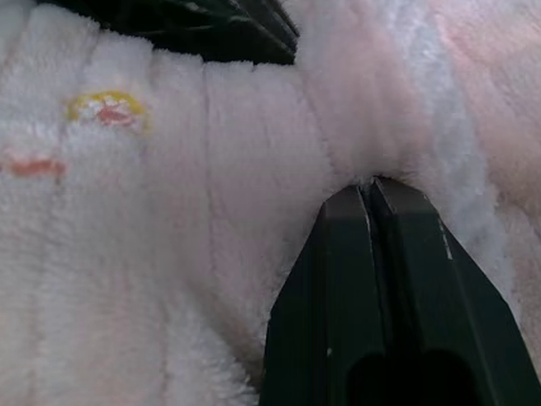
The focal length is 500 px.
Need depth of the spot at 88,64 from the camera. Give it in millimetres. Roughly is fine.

Its depth is about 101 mm.

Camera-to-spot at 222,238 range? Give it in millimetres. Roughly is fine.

About 86 mm from the camera.

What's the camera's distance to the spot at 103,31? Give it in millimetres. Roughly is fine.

The camera is 107 mm from the spot at 103,31.

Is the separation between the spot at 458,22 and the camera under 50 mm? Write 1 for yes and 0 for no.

0

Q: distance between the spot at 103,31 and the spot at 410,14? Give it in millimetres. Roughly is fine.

My estimate is 63 mm.

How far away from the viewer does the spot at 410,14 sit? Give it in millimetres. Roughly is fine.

93 mm.

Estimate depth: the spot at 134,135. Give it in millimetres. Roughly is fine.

Its depth is about 94 mm.

